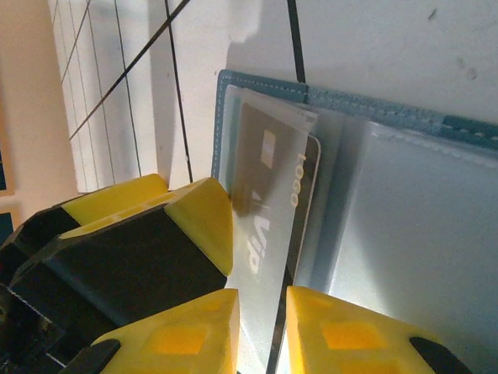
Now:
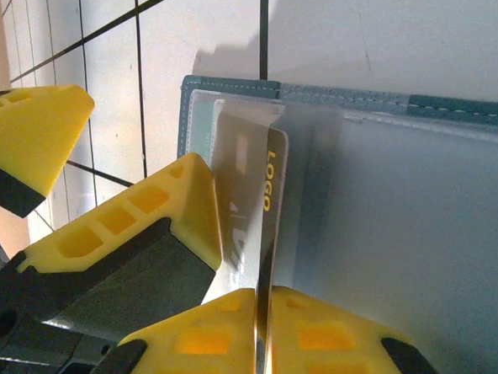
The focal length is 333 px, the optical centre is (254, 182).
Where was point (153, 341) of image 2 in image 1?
on the gripper
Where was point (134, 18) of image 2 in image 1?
[167, 28]
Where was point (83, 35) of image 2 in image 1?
[125, 67]
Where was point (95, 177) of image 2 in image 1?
hidden
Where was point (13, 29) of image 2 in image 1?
[70, 91]
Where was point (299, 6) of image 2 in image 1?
out of view
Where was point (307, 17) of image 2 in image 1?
out of view
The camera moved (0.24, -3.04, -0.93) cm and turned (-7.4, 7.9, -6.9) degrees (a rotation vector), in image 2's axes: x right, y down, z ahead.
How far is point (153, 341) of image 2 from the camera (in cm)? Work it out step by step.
In image 1: it moves with the camera, so can't triangulate
Depth by eye: about 6.3 cm
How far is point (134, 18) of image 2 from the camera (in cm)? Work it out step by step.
In image 1: (167, 28)
Lens distortion: small
Corrected for the turn = (167, 28) rotated by (7.4, -7.9, 6.9) degrees = (132, -50)
Parallax in y = -50 - 18 = -68 px
Pixels from centre = -50 - 182 = -232 px
Depth = (focal length * move down - pixels from centre * move ahead) / parallax = (333 * (-3.04) - (-232) * (-0.93)) / (-68) = (-1012.32 - 215.76) / (-68) = -1228.08 / (-68) = 18.1 cm
